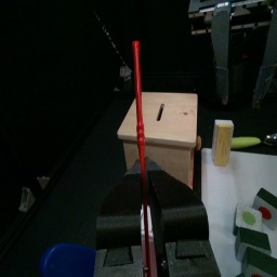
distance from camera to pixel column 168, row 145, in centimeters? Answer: 29.8 centimeters, roughly.
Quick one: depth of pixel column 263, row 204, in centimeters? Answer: Maybe 26.6 centimeters.
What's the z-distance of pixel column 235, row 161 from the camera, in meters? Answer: Depth: 0.371 meters.
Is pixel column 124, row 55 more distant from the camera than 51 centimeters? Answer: yes
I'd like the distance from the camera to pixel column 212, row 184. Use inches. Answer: About 13.4 inches.
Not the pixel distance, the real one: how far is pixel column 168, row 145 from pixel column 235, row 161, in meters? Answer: roughly 0.180 meters
